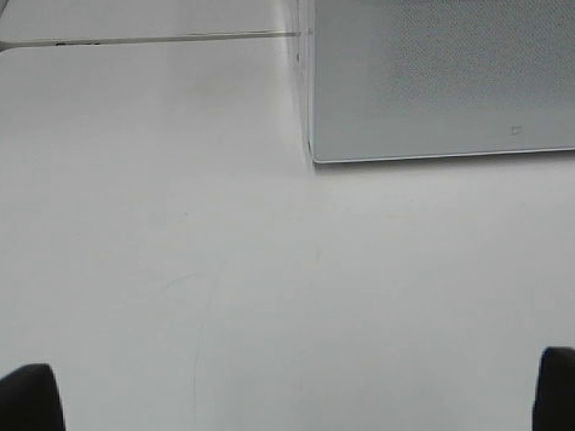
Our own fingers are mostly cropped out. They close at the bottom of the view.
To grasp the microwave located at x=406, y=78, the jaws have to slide right.
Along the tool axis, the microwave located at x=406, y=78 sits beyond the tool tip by 39cm.
